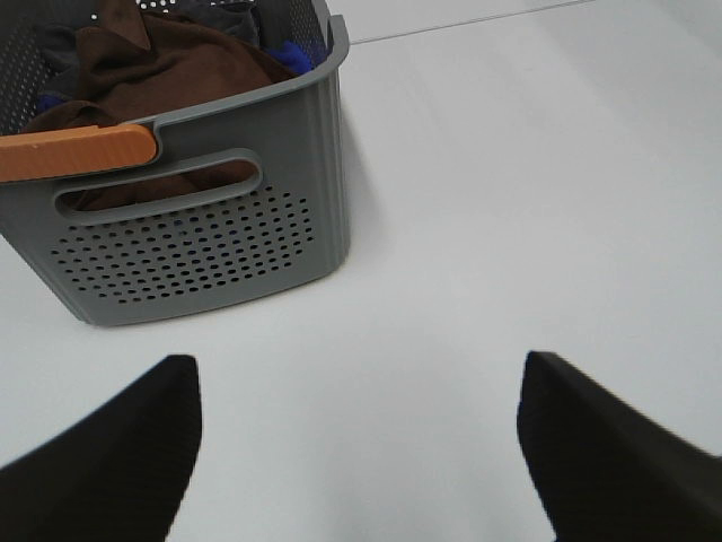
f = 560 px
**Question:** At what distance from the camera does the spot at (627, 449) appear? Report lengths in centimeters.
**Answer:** 8.0 cm

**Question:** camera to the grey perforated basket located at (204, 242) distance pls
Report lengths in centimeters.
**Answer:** 37.4 cm

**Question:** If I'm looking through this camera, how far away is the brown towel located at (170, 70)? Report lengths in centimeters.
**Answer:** 51.2 cm

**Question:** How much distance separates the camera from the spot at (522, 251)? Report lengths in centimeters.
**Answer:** 46.8 cm

